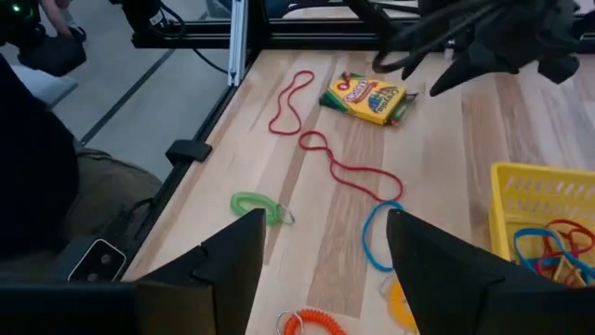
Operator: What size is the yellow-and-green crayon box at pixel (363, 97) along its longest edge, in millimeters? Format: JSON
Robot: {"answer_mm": 106}
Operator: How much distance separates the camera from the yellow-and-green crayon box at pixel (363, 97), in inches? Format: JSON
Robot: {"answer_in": 15.8}
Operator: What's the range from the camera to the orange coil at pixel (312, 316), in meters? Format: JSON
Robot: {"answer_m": 0.247}
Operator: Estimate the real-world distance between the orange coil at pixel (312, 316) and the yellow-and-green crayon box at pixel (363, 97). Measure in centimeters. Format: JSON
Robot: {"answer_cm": 27.6}
